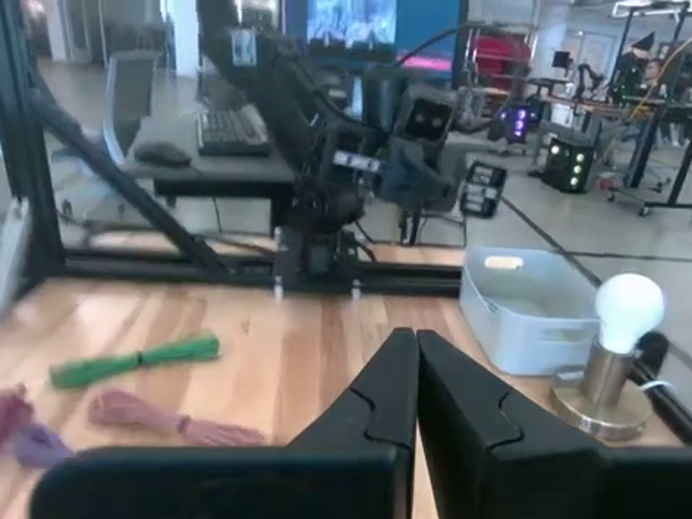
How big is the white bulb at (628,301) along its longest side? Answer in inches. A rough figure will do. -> ~3 inches
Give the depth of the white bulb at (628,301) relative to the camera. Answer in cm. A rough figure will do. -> ~44 centimetres
